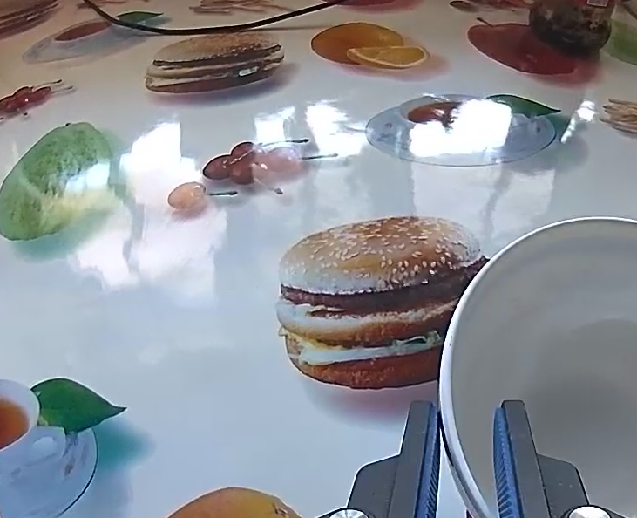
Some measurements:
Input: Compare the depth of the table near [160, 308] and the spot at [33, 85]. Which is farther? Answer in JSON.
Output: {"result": "spot at [33, 85]"}
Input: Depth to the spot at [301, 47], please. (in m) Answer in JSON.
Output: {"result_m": 0.349}
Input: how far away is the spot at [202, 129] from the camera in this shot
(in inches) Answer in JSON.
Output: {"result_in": 11.5}
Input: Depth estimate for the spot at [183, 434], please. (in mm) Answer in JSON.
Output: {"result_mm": 184}
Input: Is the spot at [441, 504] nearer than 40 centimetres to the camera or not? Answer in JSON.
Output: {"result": true}
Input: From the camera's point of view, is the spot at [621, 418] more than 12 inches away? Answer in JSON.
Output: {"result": false}
